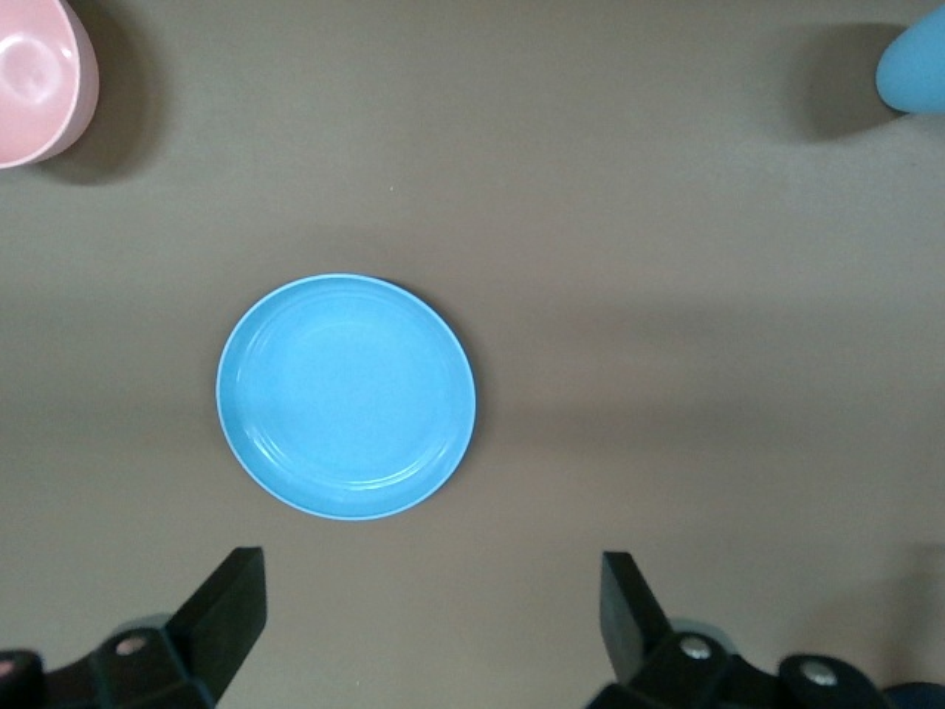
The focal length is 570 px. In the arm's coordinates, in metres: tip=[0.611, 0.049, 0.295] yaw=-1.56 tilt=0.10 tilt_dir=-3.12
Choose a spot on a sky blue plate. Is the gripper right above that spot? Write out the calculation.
Sky blue plate: at (346, 395)
Where the gripper would land: (457, 356)
Error right in the picture ≈ -0.090 m
Error up in the picture ≈ -0.034 m
Picture right, in the arm's axes = (cos(yaw), sin(yaw)) = (cos(-1.56), sin(-1.56)) = (0.011, -1.000)
Picture up, in the arm's axes = (-sin(yaw), cos(yaw)) = (1.000, 0.011)
Move = error right × picture right + error up × picture up = -0.090 × (0.011, -1.000) + (-0.034) × (1.000, 0.011) = (-0.035, 0.090) m
Goal = tip + move = (0.611, 0.049) + (-0.035, 0.090) = (0.576, 0.139) m
Distance to move = √((-0.035)² + 0.090²) = 0.097 m
Lined up (within 0.02 m)? 0.097 ≥ 0.02, so no
